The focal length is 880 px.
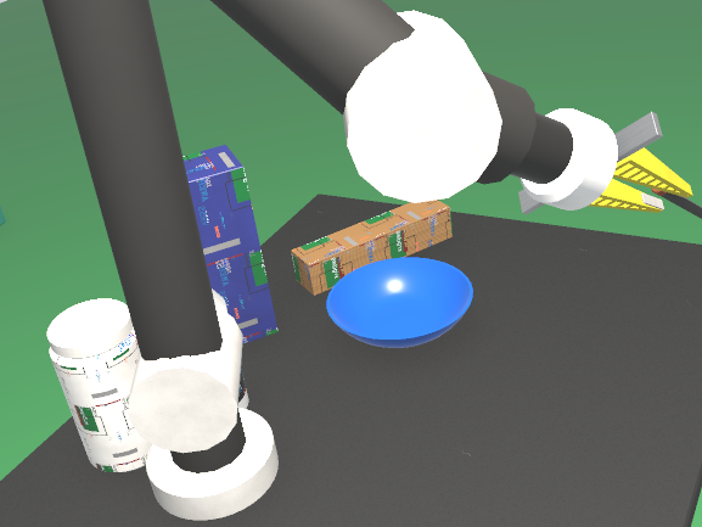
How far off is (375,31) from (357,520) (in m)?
0.414

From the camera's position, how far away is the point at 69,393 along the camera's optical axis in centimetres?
76.9

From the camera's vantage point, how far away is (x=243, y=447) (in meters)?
0.771

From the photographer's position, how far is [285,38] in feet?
1.657

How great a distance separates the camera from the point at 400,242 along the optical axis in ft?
3.489

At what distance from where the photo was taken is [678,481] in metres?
0.724

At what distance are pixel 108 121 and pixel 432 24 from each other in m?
0.222

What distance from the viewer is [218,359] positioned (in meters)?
0.704

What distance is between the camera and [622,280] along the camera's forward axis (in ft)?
3.202

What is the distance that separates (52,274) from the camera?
97.46 inches

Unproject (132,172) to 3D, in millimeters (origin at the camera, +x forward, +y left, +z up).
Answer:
(606, 151, 63)

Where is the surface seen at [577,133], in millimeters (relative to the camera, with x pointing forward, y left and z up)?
(585, -149, 86)

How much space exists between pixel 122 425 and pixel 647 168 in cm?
48.8

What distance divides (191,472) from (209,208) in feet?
0.866

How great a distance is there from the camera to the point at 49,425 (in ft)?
6.241

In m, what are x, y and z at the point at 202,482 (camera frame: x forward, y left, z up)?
(0.741, 0.124, -0.184)

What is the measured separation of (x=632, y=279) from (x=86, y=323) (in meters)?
0.578
